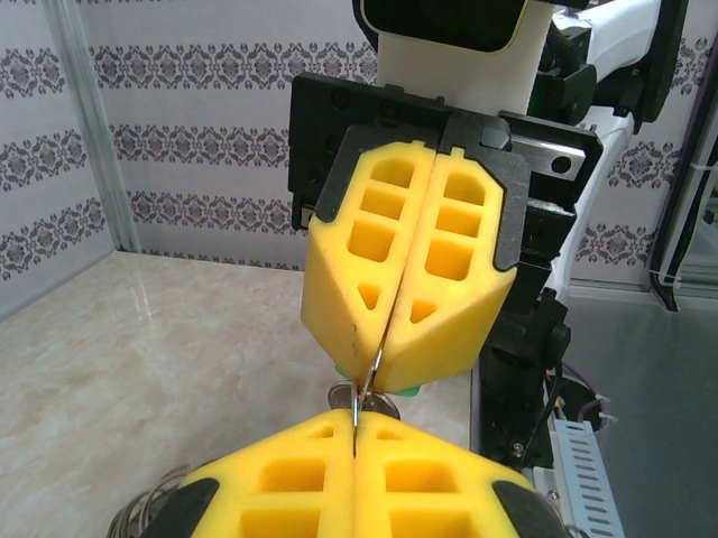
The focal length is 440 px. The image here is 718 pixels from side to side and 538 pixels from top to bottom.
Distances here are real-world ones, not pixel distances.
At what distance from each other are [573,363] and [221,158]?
674mm

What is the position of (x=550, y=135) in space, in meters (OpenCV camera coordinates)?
(0.066, -0.046, 0.145)

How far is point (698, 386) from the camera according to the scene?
1.749 ft

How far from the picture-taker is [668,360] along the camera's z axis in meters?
0.574

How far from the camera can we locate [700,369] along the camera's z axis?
1.836 feet

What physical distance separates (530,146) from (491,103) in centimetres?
2.0

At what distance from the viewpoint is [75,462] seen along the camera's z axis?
44.7cm

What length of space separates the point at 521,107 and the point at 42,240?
877 millimetres

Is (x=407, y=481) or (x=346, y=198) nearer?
(x=407, y=481)

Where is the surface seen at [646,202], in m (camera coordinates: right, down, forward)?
(0.453, -0.108, 0.671)

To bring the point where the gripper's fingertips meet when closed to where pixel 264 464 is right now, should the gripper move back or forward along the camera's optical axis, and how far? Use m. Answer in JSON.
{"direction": "back", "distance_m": 0.023}

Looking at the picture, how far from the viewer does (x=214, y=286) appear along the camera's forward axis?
761 millimetres

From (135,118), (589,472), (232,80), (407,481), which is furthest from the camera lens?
(135,118)

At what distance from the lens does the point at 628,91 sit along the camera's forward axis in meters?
0.402

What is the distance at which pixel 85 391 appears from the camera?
21.20 inches

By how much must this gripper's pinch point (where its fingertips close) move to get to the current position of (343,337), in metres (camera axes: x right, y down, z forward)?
(-0.003, -0.019, 0.007)

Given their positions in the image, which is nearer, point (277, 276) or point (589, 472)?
point (589, 472)

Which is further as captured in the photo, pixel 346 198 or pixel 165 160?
pixel 165 160

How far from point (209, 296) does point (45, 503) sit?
1.227ft

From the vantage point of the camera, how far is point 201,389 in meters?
0.540

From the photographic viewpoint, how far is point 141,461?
0.449 metres

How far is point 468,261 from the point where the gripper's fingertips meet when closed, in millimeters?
47

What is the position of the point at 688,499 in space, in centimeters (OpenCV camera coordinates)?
(31.2, 21.0, 40.4)

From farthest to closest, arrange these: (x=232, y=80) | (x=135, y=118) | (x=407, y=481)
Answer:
(x=135, y=118) > (x=232, y=80) > (x=407, y=481)

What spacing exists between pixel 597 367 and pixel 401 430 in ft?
1.912

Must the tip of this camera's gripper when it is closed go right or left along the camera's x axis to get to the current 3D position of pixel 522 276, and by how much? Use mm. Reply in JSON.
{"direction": "right", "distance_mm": 61}
